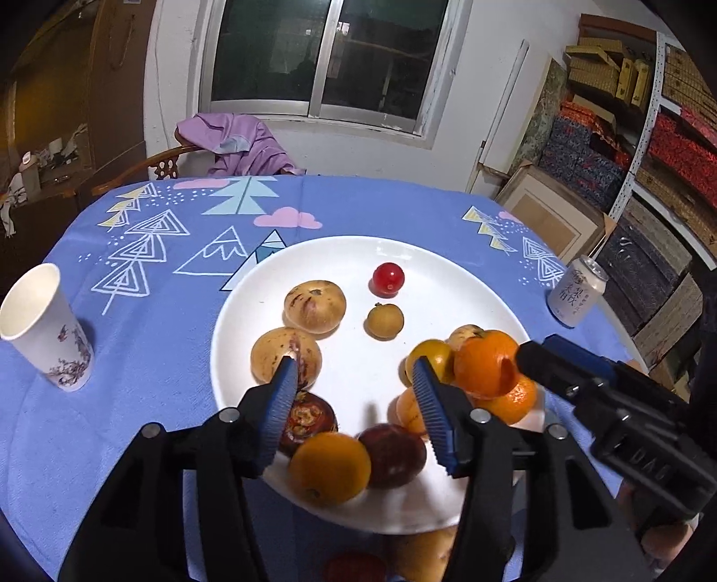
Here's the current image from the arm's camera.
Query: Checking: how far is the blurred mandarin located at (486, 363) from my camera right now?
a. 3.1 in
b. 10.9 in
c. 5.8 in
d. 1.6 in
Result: c
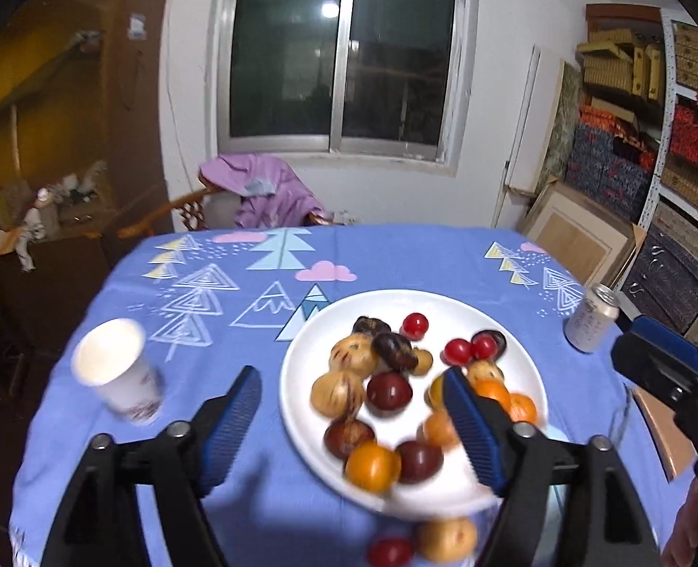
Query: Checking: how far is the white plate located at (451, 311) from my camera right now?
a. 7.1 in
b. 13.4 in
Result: b
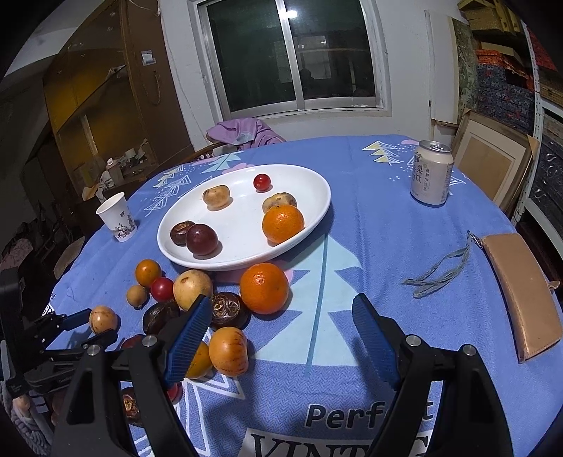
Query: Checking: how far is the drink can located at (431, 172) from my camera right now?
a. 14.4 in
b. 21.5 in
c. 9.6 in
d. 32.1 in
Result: c
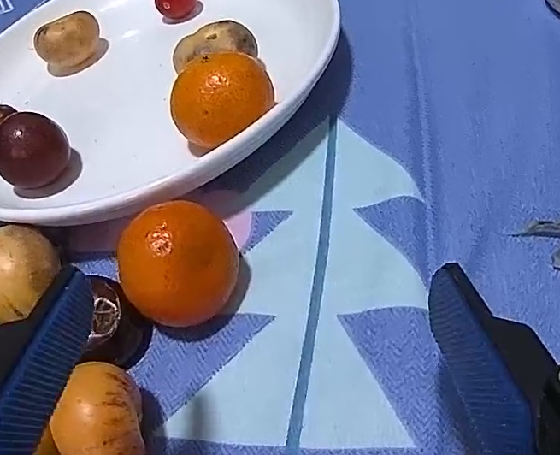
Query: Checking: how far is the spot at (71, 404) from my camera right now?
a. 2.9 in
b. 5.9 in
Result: b
